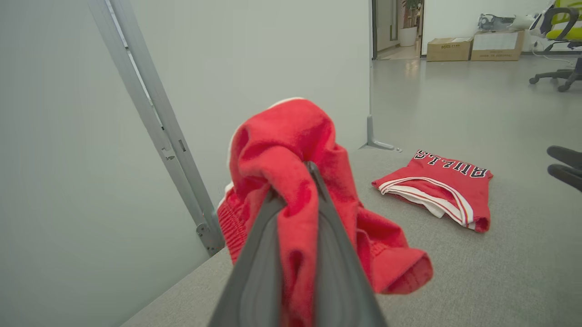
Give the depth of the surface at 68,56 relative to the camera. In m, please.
Somewhere near 0.42 m.
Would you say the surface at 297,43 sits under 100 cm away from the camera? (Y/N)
Y
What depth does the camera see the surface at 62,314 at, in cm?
49 cm.
